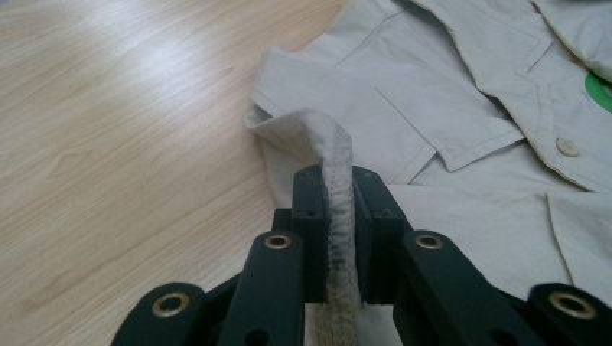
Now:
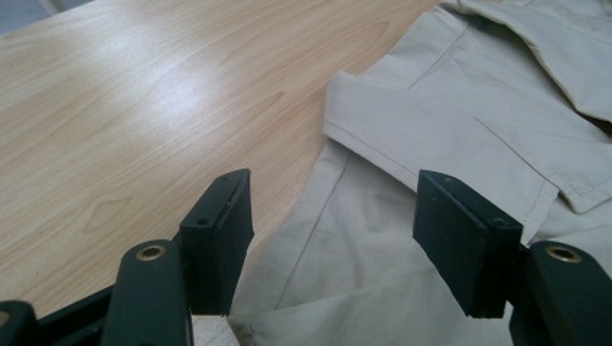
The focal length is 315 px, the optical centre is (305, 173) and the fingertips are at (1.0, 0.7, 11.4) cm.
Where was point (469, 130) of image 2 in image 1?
[367, 98]
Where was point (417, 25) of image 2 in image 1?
[351, 5]
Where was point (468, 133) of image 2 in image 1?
[365, 100]
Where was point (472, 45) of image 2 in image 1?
[401, 26]
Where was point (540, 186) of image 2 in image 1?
[421, 147]
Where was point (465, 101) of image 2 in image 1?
[385, 77]
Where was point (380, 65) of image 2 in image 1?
[316, 43]
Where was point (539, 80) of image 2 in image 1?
[454, 60]
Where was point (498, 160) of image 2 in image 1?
[388, 124]
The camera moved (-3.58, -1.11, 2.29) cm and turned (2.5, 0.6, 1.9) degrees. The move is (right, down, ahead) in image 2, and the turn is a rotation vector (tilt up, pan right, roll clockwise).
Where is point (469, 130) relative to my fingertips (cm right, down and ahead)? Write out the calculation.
Same point in image 1: (367, 98)
Lens distortion: small
With the camera's turn undone = (367, 98) rotated by (-2.5, -0.6, -1.9) degrees = (361, 111)
Disparity in x = 361 - 469 = -108 px
Pixels from centre = 361 - 305 = 56 px
Depth = (focal length * move right - pixels from centre * move ahead) / disparity = (315 * (-3.58) - 56 * 2.29) / (-108) = (-1127.7 - 128.24) / (-108) = -1255.94 / (-108) = 11.6 cm
Right of the camera = (x - centre x) * depth / focal length = (469 - 305) * 11.6 / 315 = 6.0 cm
Down from the camera = (y - centre y) * depth / focal length = (130 - 173) * 11.6 / 315 = -1.6 cm
From the fingertips = (right, down, depth) - fingertips = (6.0, -1.6, 11.6) - (1.0, 0.7, 11.4) = (5.0, -2.3, 0.2) cm
Between the fingers? no
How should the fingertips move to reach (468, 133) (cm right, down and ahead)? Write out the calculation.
Same point in image 1: (365, 100)
Lens distortion: small
With the camera's turn undone = (365, 100) rotated by (-2.5, -0.6, -1.9) degrees = (359, 113)
Disparity in x = 359 - 468 = -109 px
Pixels from centre = 359 - 305 = 54 px
Depth = (focal length * move right - pixels from centre * move ahead) / disparity = (315 * (-3.58) - 54 * 2.29) / (-109) = (-1127.7 - 123.66) / (-109) = -1251.36 / (-109) = 11.5 cm
Right of the camera = (x - centre x) * depth / focal length = (468 - 305) * 11.5 / 315 = 6.0 cm
Down from the camera = (y - centre y) * depth / focal length = (133 - 173) * 11.5 / 315 = -1.5 cm
From the fingertips = (right, down, depth) - fingertips = (6.0, -1.5, 11.5) - (1.0, 0.7, 11.4) = (5.0, -2.2, 0.1) cm
Between the fingers? no
